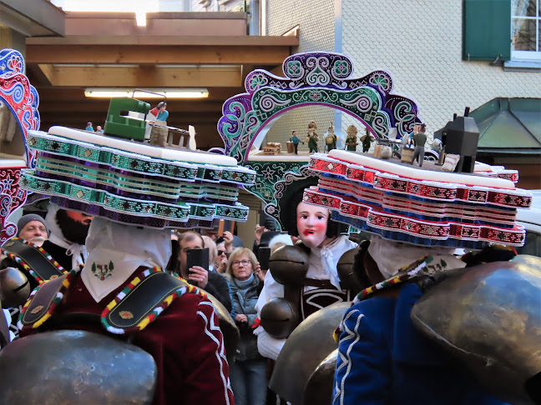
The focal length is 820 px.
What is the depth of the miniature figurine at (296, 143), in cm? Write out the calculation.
Edge pixels: (292, 132), (298, 152)
Real size ≈ 15.8 cm
Apparent size = √((298 - 292)² + (152 - 132)²) = 21 px
Depth = focal length × real size / apparent size = 820 × 15.8 / 21 = 617.0 cm
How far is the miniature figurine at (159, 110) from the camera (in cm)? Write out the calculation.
Edge pixels: (163, 101), (163, 121)
Real size ≈ 7.4 cm
Apparent size = 121 - 101 = 20 px
Depth = focal length × real size / apparent size = 820 × 7.4 / 20 = 303.4 cm
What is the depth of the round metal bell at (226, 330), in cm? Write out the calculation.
Edge pixels: (206, 291), (230, 363)
Real size ≈ 26.8 cm
Apparent size = √((230 - 206)² + (363 - 291)²) = 76 px
Depth = focal length × real size / apparent size = 820 × 26.8 / 76 = 289.2 cm
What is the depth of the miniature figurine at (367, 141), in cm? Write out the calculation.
Edge pixels: (366, 127), (363, 152)
Real size ≈ 16.1 cm
Apparent size = √((366 - 363)² + (152 - 127)²) = 25 px
Depth = focal length × real size / apparent size = 820 × 16.1 / 25 = 528.1 cm
